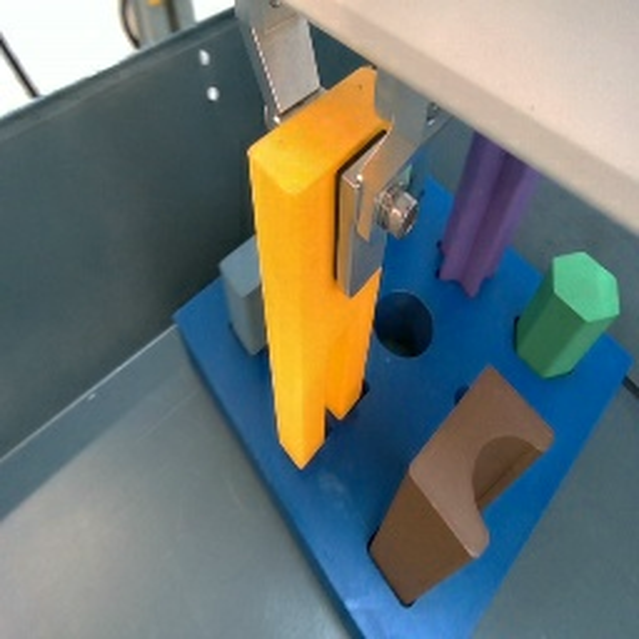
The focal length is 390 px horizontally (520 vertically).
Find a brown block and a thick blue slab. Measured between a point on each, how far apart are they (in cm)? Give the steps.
Brown block: at (460, 490), depth ~ 12.7 cm
Thick blue slab: at (313, 512), depth ~ 22.1 cm
Offset across the image ~ 6.3 cm
Depth offset = 22.1 - 12.7 = 9.4 cm
Distance = sqrt(offset across the image**2 + depth offset**2) = sqrt(6.3**2 + 9.4**2) = 11.3 cm
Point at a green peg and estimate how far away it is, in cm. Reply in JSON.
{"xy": [575, 313], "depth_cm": 22.2}
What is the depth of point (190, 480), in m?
0.277
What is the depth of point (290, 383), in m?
0.178
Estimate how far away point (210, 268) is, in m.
0.346
